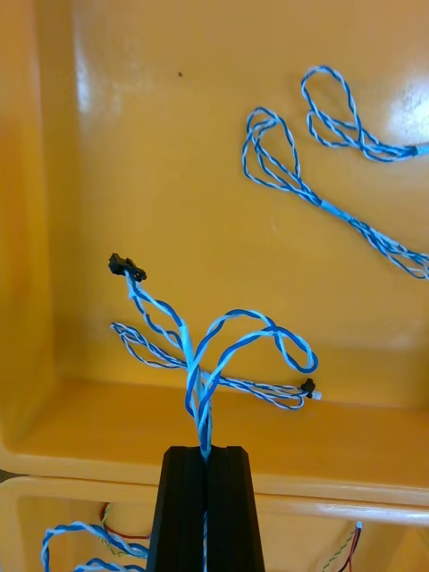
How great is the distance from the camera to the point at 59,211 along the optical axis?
0.21 metres

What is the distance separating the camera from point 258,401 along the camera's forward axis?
0.26 meters

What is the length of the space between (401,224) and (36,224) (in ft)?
0.71

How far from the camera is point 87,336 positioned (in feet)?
0.79

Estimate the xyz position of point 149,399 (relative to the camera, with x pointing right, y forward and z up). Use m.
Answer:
(-0.040, 0.247, -0.079)

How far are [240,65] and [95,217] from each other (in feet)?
0.38

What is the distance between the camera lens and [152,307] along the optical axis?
0.762 ft

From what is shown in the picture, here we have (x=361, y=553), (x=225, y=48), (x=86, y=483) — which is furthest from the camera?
(x=361, y=553)

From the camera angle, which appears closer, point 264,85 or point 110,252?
point 264,85

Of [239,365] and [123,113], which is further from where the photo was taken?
[239,365]

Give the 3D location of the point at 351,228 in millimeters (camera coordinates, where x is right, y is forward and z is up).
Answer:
(87, 211, 35)

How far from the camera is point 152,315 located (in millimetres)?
234

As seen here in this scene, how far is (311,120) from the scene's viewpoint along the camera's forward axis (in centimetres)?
18.6

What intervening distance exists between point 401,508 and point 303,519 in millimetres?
125

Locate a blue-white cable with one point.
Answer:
(186,344)

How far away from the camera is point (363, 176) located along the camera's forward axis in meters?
0.20

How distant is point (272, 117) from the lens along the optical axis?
0.19 metres

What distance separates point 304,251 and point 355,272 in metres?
0.04
